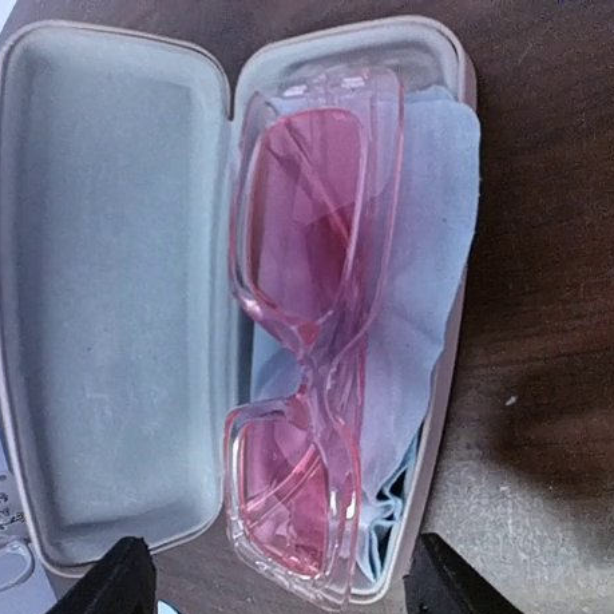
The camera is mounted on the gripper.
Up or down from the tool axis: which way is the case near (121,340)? up
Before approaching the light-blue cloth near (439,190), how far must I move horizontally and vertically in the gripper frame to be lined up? right 3.5 cm; up 7.5 cm
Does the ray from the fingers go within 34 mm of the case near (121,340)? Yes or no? no
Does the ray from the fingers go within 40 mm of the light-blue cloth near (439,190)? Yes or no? no
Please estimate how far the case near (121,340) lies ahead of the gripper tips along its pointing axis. 4.8 cm
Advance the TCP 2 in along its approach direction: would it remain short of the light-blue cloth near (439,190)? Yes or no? no
